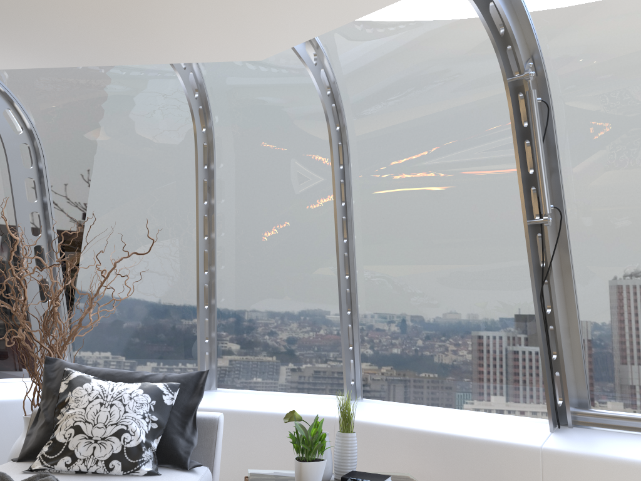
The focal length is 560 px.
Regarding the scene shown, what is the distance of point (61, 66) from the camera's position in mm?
3723

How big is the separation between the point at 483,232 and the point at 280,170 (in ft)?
5.74

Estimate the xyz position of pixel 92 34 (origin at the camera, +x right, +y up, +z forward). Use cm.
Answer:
(-136, 123, 332)

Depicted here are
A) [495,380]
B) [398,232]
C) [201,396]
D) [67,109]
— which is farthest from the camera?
[67,109]

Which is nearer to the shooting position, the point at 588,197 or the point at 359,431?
the point at 588,197

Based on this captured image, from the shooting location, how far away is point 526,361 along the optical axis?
3777 millimetres

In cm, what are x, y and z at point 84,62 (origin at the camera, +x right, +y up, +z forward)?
(-156, 117, 366)

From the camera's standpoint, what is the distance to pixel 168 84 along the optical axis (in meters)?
4.45

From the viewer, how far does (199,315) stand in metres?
4.59

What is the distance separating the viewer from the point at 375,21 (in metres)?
3.63

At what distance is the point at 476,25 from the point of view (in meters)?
3.48

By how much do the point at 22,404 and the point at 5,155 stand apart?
2071mm

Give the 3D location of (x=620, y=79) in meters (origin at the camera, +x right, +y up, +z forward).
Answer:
(1.75, 0.94, 3.24)

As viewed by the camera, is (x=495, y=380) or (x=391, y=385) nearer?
(x=495, y=380)

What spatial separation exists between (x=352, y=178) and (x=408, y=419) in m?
1.91

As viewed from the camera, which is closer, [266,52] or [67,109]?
[266,52]

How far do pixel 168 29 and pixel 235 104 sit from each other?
1.30m

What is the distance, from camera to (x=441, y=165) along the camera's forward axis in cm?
403

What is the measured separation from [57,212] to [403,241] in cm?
310

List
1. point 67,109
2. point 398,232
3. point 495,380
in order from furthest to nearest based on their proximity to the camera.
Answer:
point 67,109 → point 398,232 → point 495,380

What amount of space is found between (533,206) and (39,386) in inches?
141

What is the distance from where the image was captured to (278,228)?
4705 millimetres

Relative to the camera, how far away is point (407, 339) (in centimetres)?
436
